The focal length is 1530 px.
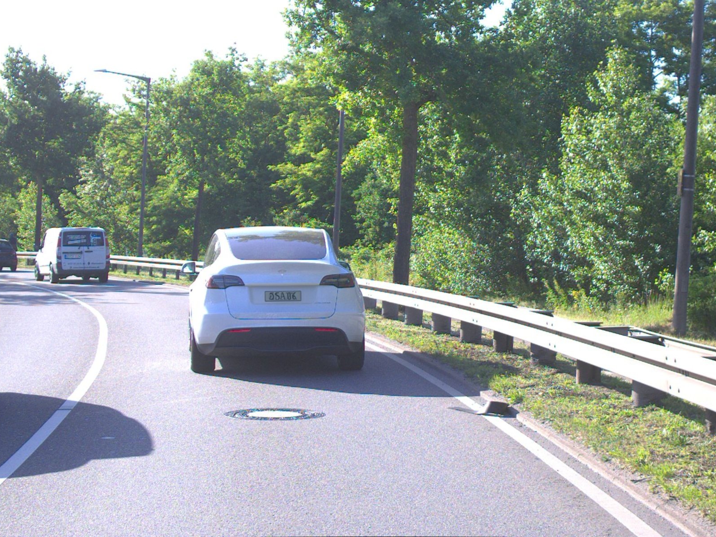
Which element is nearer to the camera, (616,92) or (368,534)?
(368,534)

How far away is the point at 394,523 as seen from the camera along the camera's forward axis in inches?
320

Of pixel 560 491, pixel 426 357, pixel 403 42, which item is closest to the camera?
pixel 560 491

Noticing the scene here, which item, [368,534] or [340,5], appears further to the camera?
[340,5]

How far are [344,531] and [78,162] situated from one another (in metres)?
66.8

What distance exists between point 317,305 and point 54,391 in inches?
111

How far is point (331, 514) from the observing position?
833 centimetres

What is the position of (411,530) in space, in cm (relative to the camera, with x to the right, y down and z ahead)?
(28, 135, 796)

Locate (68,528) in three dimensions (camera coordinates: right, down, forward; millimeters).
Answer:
(-1521, 1355, 8078)

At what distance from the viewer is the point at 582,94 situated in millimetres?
39008

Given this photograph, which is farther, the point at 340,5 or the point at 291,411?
the point at 340,5

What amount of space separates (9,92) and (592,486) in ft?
225

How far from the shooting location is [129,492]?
9289 millimetres

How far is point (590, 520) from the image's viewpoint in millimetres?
8165

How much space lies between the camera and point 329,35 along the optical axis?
1078 inches

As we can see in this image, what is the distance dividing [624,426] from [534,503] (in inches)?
108

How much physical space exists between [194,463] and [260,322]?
5.51 meters

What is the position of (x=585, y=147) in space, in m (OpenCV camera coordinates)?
(5.10, -2.69, 34.37)

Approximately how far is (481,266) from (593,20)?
22.0 feet

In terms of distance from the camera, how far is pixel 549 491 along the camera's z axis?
9.09 meters

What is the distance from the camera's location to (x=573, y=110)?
1531 inches

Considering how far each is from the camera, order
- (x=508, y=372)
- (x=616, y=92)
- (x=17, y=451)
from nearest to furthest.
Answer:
(x=17, y=451), (x=508, y=372), (x=616, y=92)

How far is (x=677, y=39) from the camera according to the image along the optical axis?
186 ft
